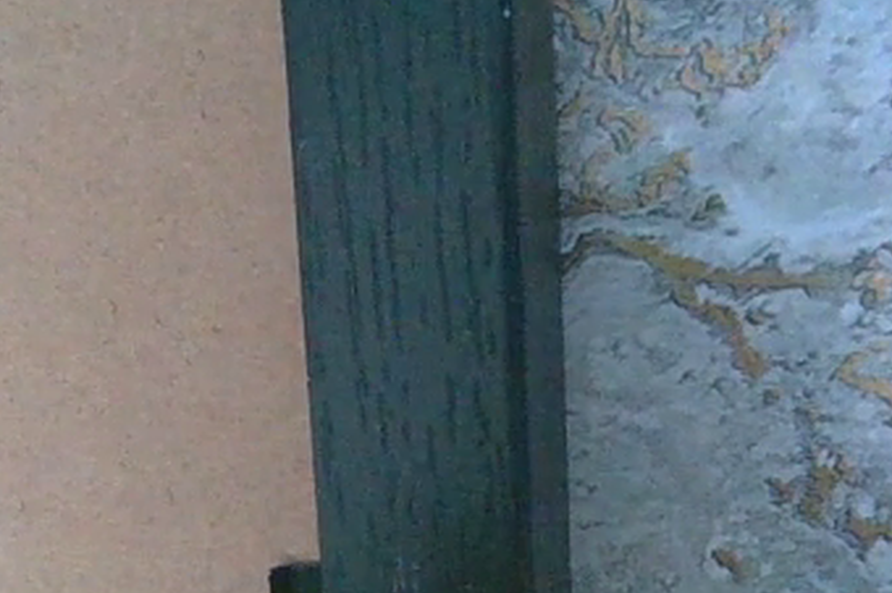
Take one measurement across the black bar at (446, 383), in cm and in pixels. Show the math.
Actual size: about 2.4 cm
Endpoints: (309, 391), (563, 378)
Apparent size = sqrt((563 - 309)^2 + (391 - 378)^2) = 254 px
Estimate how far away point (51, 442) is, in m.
0.122
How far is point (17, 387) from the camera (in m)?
0.121
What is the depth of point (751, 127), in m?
0.097
